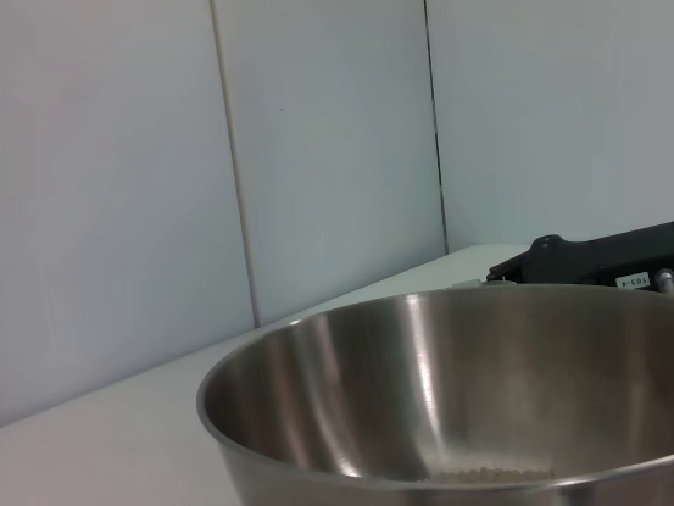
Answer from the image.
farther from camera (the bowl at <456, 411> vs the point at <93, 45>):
the point at <93, 45>
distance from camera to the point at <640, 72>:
821 mm
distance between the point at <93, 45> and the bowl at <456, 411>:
416 mm
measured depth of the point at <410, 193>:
957 mm
